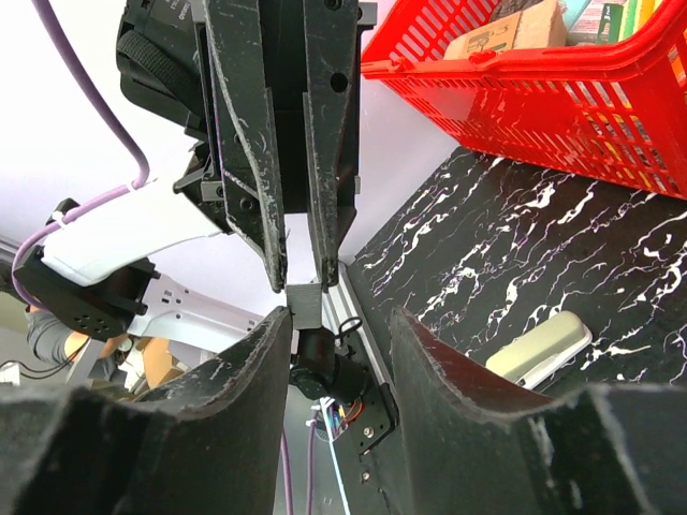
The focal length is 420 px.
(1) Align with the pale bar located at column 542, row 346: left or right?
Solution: To center on the pale bar located at column 542, row 346, the arm must translate right.
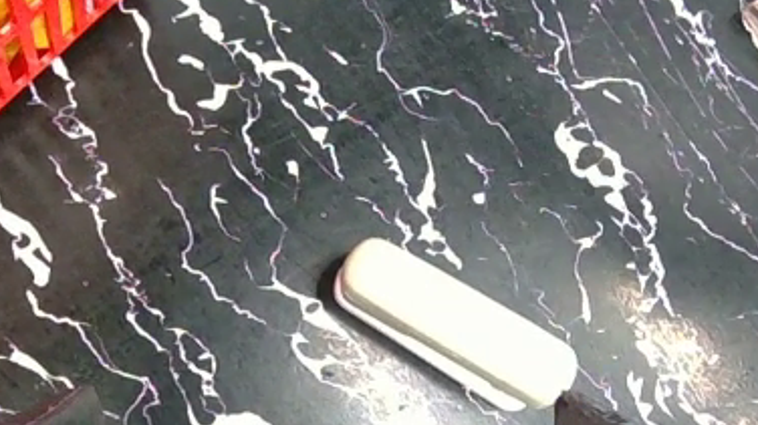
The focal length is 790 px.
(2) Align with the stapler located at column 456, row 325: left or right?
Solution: To center on the stapler located at column 456, row 325, the arm must translate right.
